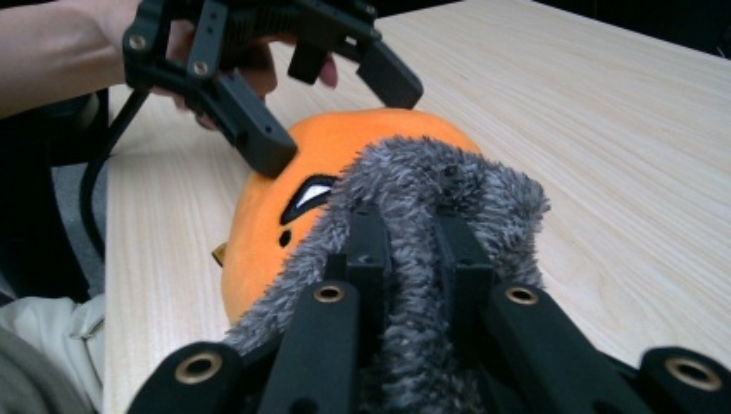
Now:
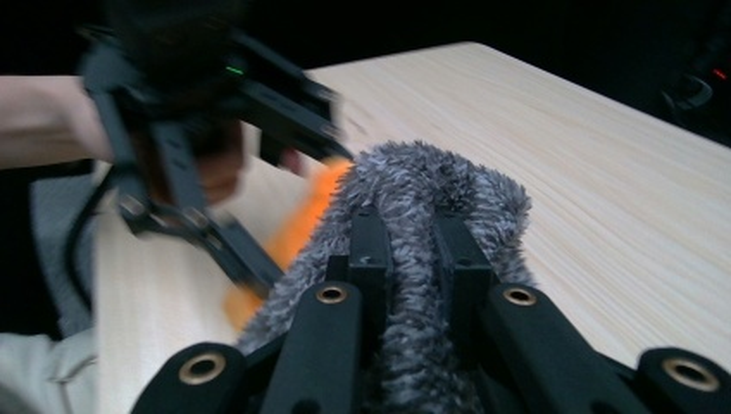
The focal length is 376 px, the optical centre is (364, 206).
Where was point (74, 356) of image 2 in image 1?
[94, 314]
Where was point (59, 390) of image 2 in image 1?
[81, 346]
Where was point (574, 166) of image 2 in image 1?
[619, 109]
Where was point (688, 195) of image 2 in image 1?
out of view
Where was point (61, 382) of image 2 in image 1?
[82, 338]
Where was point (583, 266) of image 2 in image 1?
[633, 211]
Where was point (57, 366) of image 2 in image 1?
[79, 324]
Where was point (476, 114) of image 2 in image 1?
[506, 62]
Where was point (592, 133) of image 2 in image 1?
[638, 75]
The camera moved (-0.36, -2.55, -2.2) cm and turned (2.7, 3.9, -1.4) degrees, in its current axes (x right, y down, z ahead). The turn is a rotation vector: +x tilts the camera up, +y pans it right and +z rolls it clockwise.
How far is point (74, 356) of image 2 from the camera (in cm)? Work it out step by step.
In image 1: (94, 314)
Lens distortion: small
With the camera's turn undone = (94, 314) rotated by (-2.7, -3.9, 1.4) degrees = (46, 333)
Parallax in x = 46 - 74 = -28 px
Pixels from centre = 46 - 364 = -318 px
Depth = (focal length * move right - pixels from centre * move ahead) / parallax = (376 * (-0.36) - (-318) * (-2.2)) / (-28) = (-135.36 - 699.6) / (-28) = -834.96 / (-28) = 29.8 cm
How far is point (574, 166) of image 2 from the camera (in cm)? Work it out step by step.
In image 1: (619, 109)
Lens distortion: small
With the camera's turn undone = (619, 109) rotated by (-2.7, -3.9, 1.4) degrees = (583, 137)
Parallax in y = 137 - 166 = -29 px
Pixels from centre = 137 - 206 = -69 px
Depth = (focal length * move down - pixels from centre * move ahead) / parallax = (376 * (-2.55) - (-69) * (-2.2)) / (-29) = (-958.8 - 151.8) / (-29) = -1110.6 / (-29) = 38.3 cm
